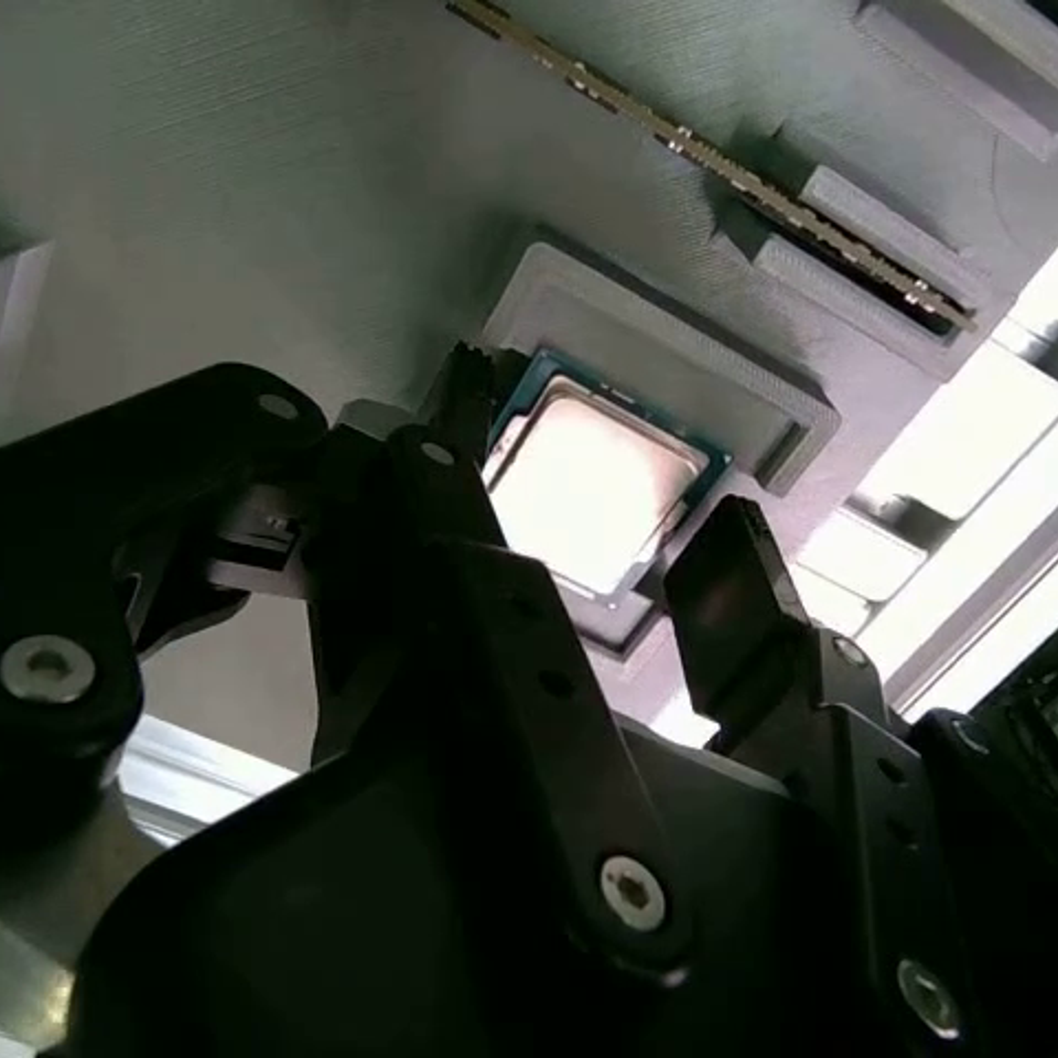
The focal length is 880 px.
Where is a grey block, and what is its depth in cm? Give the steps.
Position in the image: (750, 406)
Edges: (508, 285), (822, 446)
Span in pixels = sqrt((822 - 508)^2 + (446 - 285)^2) = 353 px
Actual span ≈ 5.8 cm
Distance = focal length * actual span / span in pixels = 880 * 5.8 / 353 = 14.5 cm
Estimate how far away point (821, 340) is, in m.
0.146
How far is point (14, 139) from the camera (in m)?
0.132
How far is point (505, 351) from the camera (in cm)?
14.3
